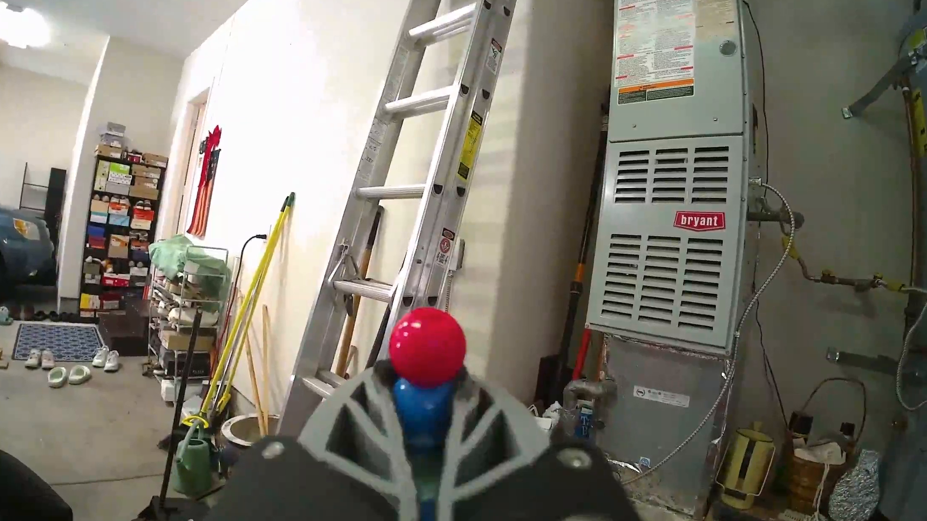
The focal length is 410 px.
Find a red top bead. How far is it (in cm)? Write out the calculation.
Location: (425, 339)
Edge pixels: (396, 326), (460, 368)
Size in the image = √((460 - 396)² + (368 - 326)²) = 77 px
Real size ≈ 2.0 cm
Distance from the camera = focal length · real size / size in the image = 410 · 2.0 / 77 = 10.6 cm
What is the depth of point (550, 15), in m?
1.373
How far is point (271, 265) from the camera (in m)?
2.309
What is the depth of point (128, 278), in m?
4.364
